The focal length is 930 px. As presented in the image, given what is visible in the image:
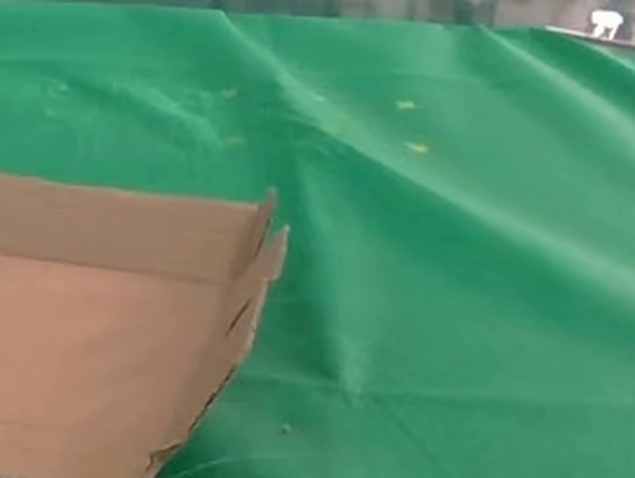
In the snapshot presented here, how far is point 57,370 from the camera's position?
13.10 inches

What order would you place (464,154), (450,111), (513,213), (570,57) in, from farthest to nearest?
(570,57), (450,111), (464,154), (513,213)

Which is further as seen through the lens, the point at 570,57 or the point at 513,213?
the point at 570,57

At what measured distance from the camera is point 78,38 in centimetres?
63.9

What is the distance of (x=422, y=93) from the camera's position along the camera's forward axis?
0.611m

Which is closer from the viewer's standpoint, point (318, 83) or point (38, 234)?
point (38, 234)

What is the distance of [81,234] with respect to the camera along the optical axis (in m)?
0.421

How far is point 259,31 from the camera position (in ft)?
2.209

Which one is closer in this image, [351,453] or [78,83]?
[351,453]

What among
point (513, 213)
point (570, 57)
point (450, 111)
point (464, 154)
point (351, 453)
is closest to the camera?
point (351, 453)

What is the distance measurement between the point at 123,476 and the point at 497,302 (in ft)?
0.708

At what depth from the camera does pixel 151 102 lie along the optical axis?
1.853 feet

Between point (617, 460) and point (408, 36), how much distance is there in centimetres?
40.9

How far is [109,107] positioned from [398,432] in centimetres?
29.7

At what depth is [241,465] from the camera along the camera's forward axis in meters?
0.328

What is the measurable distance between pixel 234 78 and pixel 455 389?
0.298 metres

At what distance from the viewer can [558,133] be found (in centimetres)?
58.2

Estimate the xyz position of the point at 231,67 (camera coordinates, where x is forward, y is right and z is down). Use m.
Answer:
(0.616, -0.058, -0.115)

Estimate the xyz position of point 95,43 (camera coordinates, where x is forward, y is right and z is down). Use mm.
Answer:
(633, -156, -138)

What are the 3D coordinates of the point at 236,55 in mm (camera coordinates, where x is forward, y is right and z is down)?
(635, -57, -127)

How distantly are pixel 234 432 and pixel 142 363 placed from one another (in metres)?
0.042

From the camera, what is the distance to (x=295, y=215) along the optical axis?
47.1 centimetres
